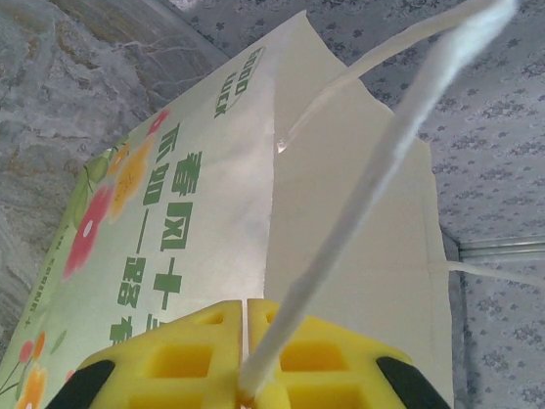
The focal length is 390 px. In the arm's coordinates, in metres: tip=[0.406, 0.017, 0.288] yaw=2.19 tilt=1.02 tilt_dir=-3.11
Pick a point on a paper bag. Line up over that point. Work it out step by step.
Paper bag: pixel (189, 217)
Where the gripper would land: (2, 313)
Error right in the image ≈ 0.014 m
Error up in the image ≈ 0.035 m
Image right, in the arm's axes = (cos(yaw), sin(yaw)) = (cos(2.19), sin(2.19)) = (-0.580, 0.814)
Image up, in the arm's axes = (-sin(yaw), cos(yaw)) = (-0.814, -0.580)
Move = error right · image right + error up · image up = 0.014 · (-0.580, 0.814) + 0.035 · (-0.814, -0.580) = (-0.037, -0.009) m
New position = tip + move = (0.406, 0.017) + (-0.037, -0.009) = (0.369, 0.008) m
Distance to move = √((-0.037)² + (-0.009)²) = 0.038 m
Lined up to begin with (within 0.02 m)? 0.038 ≥ 0.02, so no
